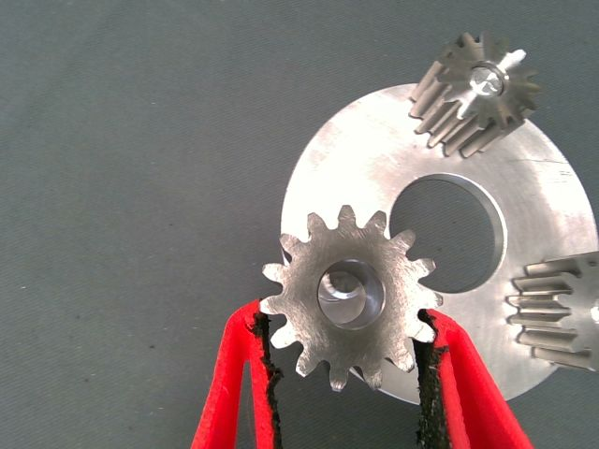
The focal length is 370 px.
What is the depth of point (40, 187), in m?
0.139
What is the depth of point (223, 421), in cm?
6.7
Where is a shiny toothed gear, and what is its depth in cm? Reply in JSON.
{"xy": [372, 266], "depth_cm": 8.4}
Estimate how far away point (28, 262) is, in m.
0.133
